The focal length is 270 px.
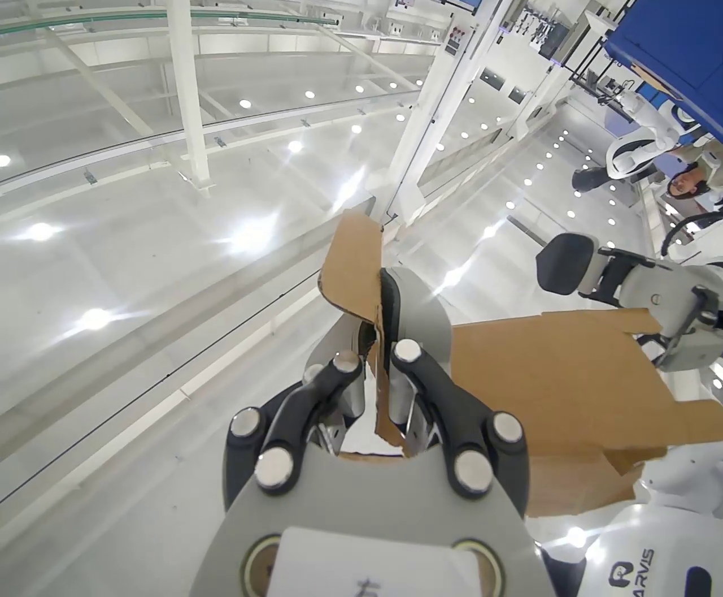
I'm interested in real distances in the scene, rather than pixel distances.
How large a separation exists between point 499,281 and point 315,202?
3.69m

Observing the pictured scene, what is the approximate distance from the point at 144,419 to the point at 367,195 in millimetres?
5012

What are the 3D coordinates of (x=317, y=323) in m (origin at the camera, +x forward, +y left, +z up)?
(4.380, 0.885, -0.635)

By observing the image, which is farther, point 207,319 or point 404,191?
point 404,191

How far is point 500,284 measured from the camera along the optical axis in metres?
4.96

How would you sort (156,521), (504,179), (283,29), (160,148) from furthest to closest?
(504,179), (283,29), (160,148), (156,521)

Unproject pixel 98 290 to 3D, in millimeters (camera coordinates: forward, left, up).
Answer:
(3232, 3622, -95)

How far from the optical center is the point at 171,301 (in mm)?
3670

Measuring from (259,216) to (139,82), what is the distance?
2.65 metres

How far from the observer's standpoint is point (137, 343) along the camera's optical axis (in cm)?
349.7

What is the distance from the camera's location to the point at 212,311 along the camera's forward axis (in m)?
4.12

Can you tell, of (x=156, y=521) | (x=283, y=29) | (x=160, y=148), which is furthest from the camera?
(x=283, y=29)

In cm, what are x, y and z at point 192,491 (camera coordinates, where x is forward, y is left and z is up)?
(305.1, 224.0, -256.4)

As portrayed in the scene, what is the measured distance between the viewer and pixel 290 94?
205.98 inches

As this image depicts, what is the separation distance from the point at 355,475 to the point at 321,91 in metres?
7.02

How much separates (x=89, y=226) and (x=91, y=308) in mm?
1082

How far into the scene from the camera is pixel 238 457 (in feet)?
0.21

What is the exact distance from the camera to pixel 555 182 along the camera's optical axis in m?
6.37

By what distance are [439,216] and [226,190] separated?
4115mm

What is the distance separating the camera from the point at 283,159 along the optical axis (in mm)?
4935

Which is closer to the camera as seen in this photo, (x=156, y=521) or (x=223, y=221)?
(x=156, y=521)

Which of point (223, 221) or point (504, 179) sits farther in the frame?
point (504, 179)

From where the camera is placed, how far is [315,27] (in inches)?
197.61
